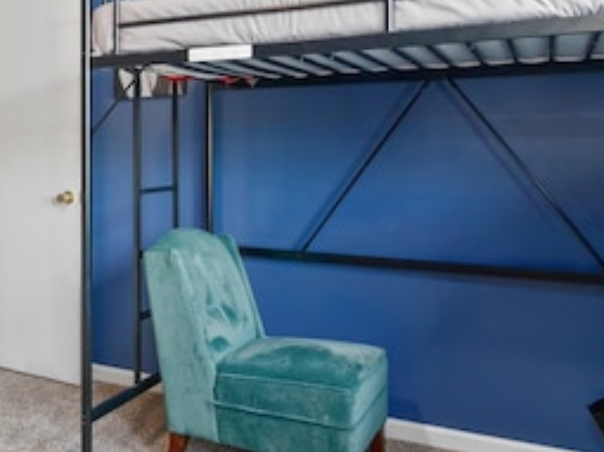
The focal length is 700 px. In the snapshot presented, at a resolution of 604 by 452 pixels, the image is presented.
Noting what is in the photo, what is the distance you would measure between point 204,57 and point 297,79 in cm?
100

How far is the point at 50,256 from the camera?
329 cm

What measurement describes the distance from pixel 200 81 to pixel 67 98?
2.27 feet

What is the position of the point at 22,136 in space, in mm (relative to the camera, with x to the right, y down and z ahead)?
(-1403, -453, 3298)

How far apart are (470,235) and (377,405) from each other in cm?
78

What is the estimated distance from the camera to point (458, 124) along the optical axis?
2822 millimetres

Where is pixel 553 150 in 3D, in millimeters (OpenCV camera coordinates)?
(854, -279, 2756)

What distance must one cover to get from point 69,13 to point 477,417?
247 centimetres

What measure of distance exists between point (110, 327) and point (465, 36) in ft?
7.57

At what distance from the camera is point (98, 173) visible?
3315mm

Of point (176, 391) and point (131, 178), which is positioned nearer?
point (176, 391)

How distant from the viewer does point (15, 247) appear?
3354 mm

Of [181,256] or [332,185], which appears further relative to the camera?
[332,185]

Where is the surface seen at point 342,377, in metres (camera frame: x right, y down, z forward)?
(0.10, 0.46, 2.27)

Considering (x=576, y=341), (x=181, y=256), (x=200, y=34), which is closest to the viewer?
(x=200, y=34)

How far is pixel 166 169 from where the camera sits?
3168 millimetres

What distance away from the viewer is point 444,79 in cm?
280

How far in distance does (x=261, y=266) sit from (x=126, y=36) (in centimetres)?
136

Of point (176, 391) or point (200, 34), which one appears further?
point (176, 391)

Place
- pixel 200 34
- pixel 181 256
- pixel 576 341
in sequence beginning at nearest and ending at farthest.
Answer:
pixel 200 34, pixel 181 256, pixel 576 341

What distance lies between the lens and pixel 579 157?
2.74m

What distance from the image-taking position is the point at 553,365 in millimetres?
2837

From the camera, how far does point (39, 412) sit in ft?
9.49
